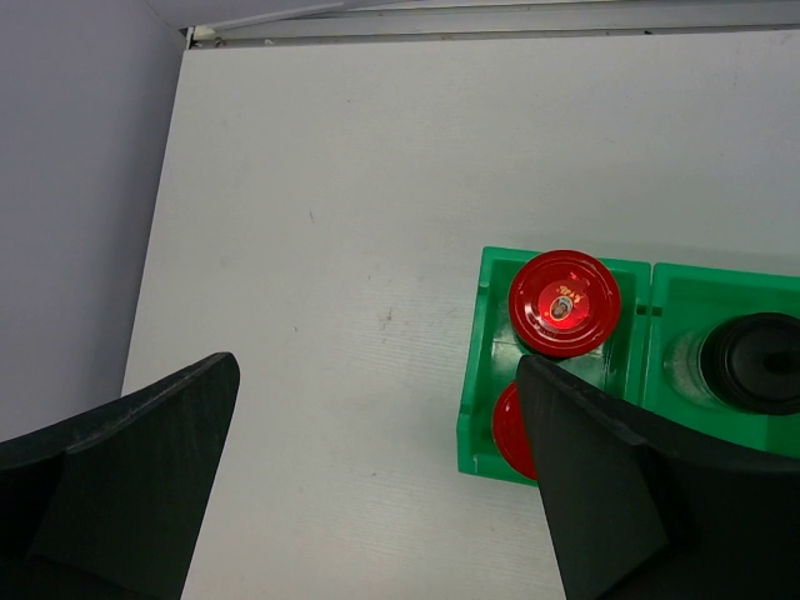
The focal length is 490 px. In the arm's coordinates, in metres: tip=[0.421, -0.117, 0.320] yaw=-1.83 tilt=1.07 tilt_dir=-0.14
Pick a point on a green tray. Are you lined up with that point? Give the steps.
Green tray: pixel (613, 368)
Where the gripper would land if lowered vertically: (456, 383)
Offset right in the image ≈ 0.121 m
Offset up in the image ≈ 0.009 m
Image right, in the arm's axes = (cos(yaw), sin(yaw)) = (cos(-1.83), sin(-1.83)) = (-0.256, -0.967)
Image up, in the arm's axes = (-sin(yaw), cos(yaw)) = (0.967, -0.256)
Move = offset right × image right + offset up × image up = 0.121 × (-0.256, -0.967) + 0.009 × (0.967, -0.256) = (-0.022, -0.119) m
Target = tip + move = (0.421, -0.117) + (-0.022, -0.119) = (0.399, -0.236) m
Length of the move = √((-0.022)² + (-0.119)²) = 0.121 m
Lined up (within 0.02 m)? 0.121 ≥ 0.02, so no
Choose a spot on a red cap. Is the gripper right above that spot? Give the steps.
Red cap: pixel (565, 300)
Where the gripper would land if lowered vertically: (456, 383)
Offset right in the image ≈ 0.078 m
Offset up in the image ≈ 0.046 m
Image right, in the arm's axes = (cos(yaw), sin(yaw)) = (cos(-1.83), sin(-1.83)) = (-0.256, -0.967)
Image up, in the arm's axes = (-sin(yaw), cos(yaw)) = (0.967, -0.256)
Move = offset right × image right + offset up × image up = 0.078 × (-0.256, -0.967) + 0.046 × (0.967, -0.256) = (0.025, -0.087) m
Target = tip + move = (0.421, -0.117) + (0.025, -0.087) = (0.446, -0.204) m
Length of the move = √(0.025² + (-0.087)²) = 0.091 m
Lined up (within 0.02 m)? 0.091 ≥ 0.02, so no
